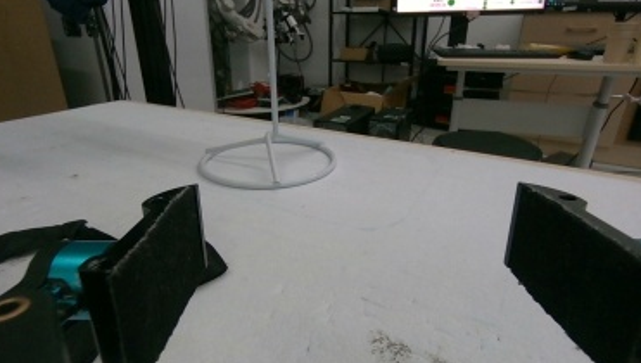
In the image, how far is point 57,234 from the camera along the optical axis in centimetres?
23.7

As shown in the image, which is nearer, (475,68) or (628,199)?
(628,199)

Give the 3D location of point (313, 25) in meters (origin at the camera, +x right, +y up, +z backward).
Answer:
(-0.062, 1.394, -3.371)

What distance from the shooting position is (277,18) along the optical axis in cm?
302.7

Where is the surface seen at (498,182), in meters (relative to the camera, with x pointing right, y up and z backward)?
(0.160, -0.001, -0.339)

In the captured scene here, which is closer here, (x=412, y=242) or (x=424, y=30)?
(x=412, y=242)

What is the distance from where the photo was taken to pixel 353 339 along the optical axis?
0.172 metres

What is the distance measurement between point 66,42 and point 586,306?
2.631 metres

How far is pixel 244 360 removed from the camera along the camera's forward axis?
6.33 inches

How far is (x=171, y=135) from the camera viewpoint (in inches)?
18.68

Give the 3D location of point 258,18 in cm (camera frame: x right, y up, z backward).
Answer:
(-47.9, 125.7, -290.3)

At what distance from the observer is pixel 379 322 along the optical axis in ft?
0.597

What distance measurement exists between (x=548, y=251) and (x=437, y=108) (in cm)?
292.3

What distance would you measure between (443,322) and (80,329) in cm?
16.7

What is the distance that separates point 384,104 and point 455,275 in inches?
92.04

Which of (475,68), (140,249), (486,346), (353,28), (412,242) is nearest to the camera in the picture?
(140,249)

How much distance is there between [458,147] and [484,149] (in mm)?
73

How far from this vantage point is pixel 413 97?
2.875 metres

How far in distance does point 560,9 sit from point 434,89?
1273 mm

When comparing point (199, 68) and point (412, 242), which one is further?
point (199, 68)

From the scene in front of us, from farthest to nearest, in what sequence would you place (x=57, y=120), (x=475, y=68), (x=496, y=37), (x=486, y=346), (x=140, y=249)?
(x=496, y=37) > (x=475, y=68) > (x=57, y=120) > (x=486, y=346) > (x=140, y=249)

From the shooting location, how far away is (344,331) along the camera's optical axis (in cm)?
17.7

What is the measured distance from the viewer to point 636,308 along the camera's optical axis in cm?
6.5
